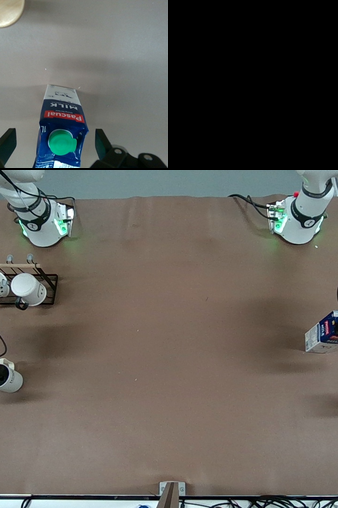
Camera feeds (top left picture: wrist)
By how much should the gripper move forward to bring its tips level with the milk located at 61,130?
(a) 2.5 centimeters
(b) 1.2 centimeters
b
